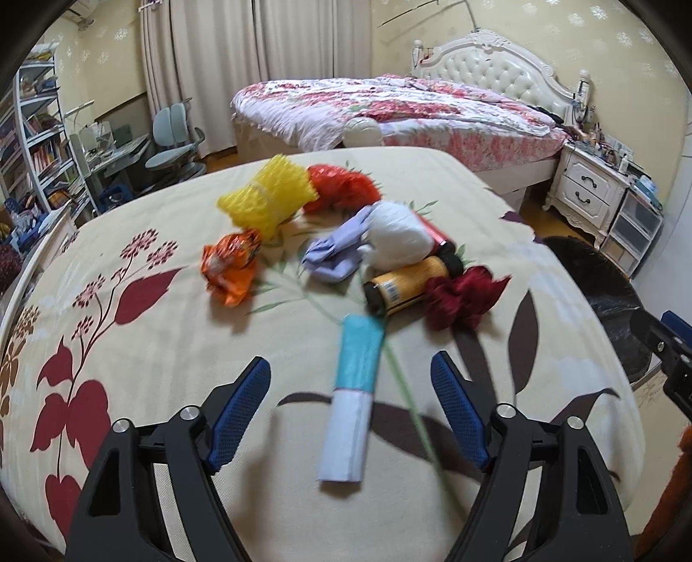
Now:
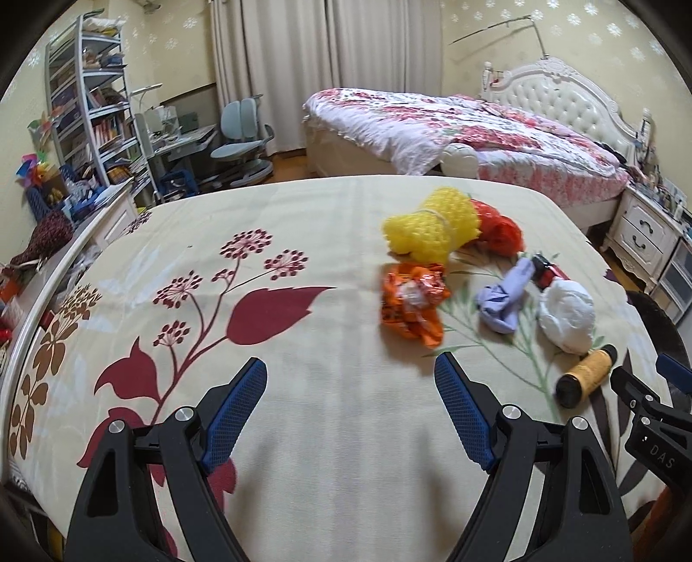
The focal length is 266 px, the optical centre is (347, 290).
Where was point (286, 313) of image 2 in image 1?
[152, 294]
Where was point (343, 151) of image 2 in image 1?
[267, 143]
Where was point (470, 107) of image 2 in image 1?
[396, 85]
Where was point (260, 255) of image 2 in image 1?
[146, 251]
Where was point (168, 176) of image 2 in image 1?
[106, 192]
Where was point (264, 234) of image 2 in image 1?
[153, 232]
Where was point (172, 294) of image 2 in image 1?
[84, 296]
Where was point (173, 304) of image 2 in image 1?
[84, 303]
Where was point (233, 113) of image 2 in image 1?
[164, 120]
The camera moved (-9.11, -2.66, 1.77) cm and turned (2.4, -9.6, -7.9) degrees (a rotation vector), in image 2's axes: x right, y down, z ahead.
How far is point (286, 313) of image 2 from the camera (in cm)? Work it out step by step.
In image 1: (152, 294)
Lens distortion: too large to triangulate
Estimated depth ≈ 19.6 cm
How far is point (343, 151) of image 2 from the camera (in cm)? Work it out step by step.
In image 1: (267, 143)
Lens distortion: too large to triangulate
Estimated depth ≈ 112.9 cm
